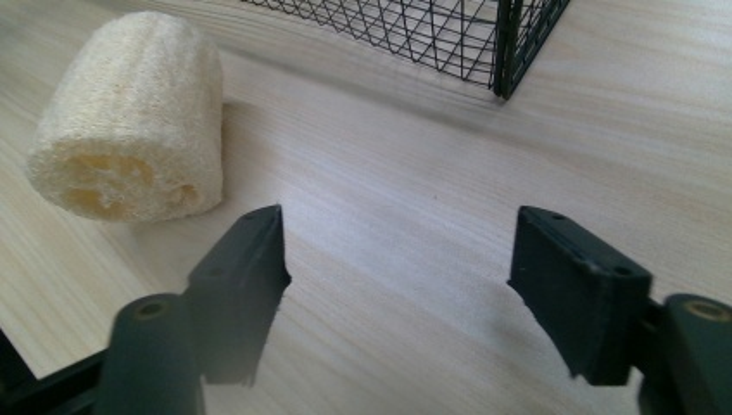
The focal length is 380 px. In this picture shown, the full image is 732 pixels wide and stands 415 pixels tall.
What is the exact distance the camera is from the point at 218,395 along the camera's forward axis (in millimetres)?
134

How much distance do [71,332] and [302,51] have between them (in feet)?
0.58

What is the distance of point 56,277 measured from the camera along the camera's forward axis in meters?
0.18

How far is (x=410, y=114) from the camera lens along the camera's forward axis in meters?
0.17

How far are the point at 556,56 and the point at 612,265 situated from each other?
0.13 metres

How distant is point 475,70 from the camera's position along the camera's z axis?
0.17 m

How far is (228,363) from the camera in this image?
71 millimetres

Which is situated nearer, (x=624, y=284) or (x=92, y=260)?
(x=624, y=284)

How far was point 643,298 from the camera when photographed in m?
0.07

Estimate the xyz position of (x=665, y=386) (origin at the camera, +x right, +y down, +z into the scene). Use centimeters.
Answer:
(5.0, 3.0, 6.2)

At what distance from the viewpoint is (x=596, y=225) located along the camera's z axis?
133 millimetres

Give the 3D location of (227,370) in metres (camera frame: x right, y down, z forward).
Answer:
(-0.027, 0.032, 0.072)

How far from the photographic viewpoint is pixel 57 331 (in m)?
0.17

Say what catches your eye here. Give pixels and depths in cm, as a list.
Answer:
- loofah (130, 120): 12.8 cm

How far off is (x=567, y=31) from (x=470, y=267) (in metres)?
0.12

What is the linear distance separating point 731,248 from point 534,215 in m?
0.08

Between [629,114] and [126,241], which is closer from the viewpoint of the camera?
[629,114]

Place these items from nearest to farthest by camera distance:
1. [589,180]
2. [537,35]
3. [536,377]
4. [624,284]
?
[624,284] → [536,377] → [589,180] → [537,35]
